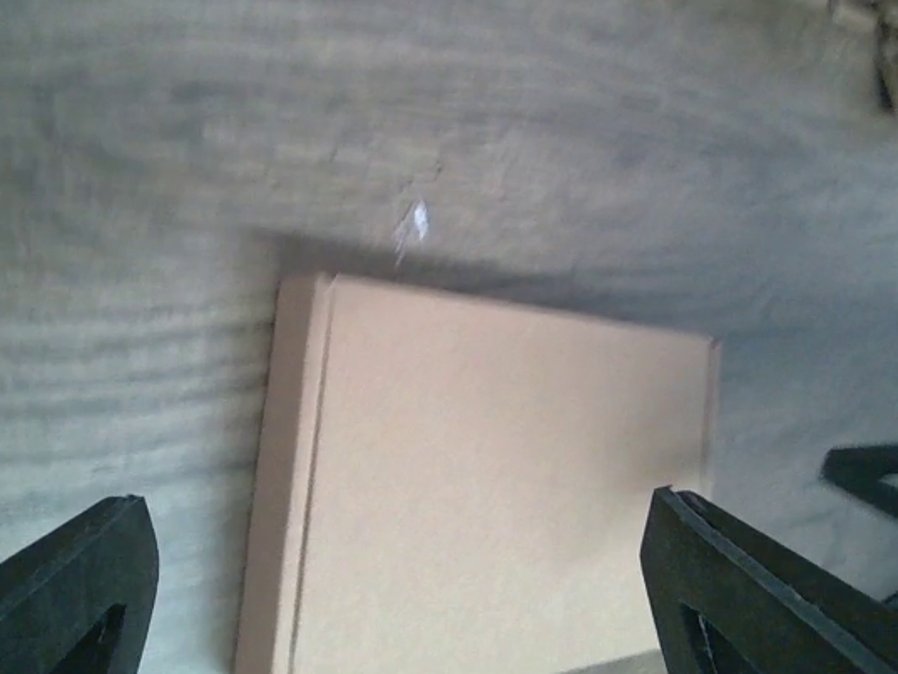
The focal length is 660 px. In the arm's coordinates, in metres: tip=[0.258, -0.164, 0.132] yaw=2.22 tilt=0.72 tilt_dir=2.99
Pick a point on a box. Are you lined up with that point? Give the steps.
Box: at (465, 454)
Where the gripper would land if it went straight down: (182, 424)
Gap right in the picture ≈ 0.085 m
Gap up in the picture ≈ -0.013 m
Picture right, in the arm's axes = (cos(yaw), sin(yaw)) = (cos(2.22), sin(2.22)) = (-0.605, 0.797)
Picture up, in the arm's axes = (-sin(yaw), cos(yaw)) = (-0.797, -0.605)
Move = gap right × picture right + gap up × picture up = 0.085 × (-0.605, 0.797) + (-0.013) × (-0.797, -0.605) = (-0.041, 0.076) m
New position = tip + move = (0.258, -0.164) + (-0.041, 0.076) = (0.217, -0.088) m
Distance to move = √((-0.041)² + 0.076²) = 0.086 m
Lined up (within 0.02 m)? 0.086 ≥ 0.02, so no
